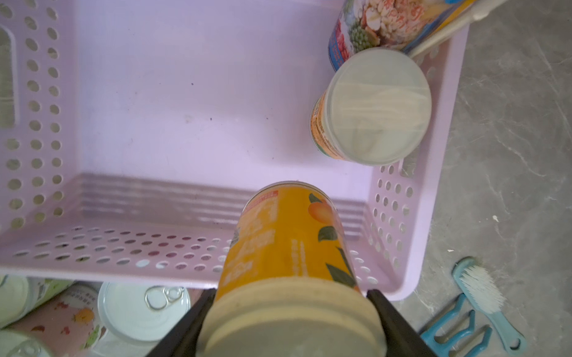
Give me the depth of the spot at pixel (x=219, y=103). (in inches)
I'd estimate 8.7 inches.
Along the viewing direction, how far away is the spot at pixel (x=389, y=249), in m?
Looks like 0.187 meters.
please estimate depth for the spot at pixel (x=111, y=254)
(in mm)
The camera is 174 millimeters from the spot at pixel (x=111, y=254).
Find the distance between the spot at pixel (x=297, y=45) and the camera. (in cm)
That's 21.7 centimeters.
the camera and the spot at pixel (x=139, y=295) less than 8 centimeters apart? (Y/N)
N.
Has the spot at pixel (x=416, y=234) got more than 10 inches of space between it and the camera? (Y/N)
N.
